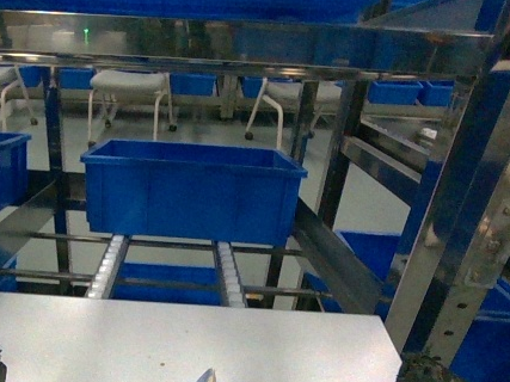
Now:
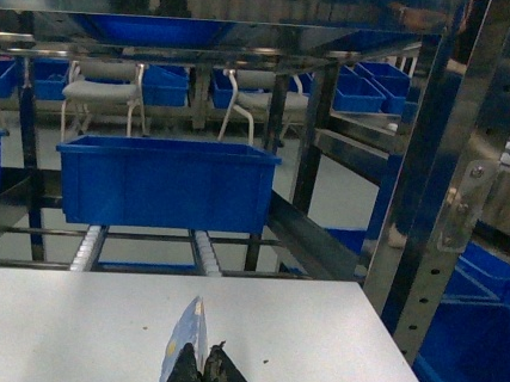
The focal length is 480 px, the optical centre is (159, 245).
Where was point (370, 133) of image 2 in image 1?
[402, 147]
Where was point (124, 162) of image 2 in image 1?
[148, 174]
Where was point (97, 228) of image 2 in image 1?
[120, 238]
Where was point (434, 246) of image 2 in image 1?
[461, 280]
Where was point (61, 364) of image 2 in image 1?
out of view
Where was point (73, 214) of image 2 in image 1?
[97, 224]
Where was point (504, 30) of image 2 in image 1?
out of view
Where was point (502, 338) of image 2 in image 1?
out of view
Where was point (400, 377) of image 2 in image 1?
out of view
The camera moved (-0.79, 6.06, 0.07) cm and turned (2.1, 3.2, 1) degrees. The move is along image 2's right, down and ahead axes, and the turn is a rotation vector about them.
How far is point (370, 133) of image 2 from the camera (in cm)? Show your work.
In image 1: (402, 147)
Lens distortion: small
Without the rotation = (402, 147) rotated by (-2.1, -3.2, -1) degrees = (366, 164)
Parallax in y = 164 - 133 = 31 px
Pixels from centre = 164 - 245 = -81 px
Depth = (focal length × move down - pixels from centre × move ahead) / parallax = (480 × 6.06 - (-81) × 0.07) / 31 = (2908.8 - (-5.67)) / 31 = 2914.47 / 31 = 94.0 cm
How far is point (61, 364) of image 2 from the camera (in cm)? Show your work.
In image 1: out of view, so can't triangulate
Estimated depth ≈ 47.1 cm
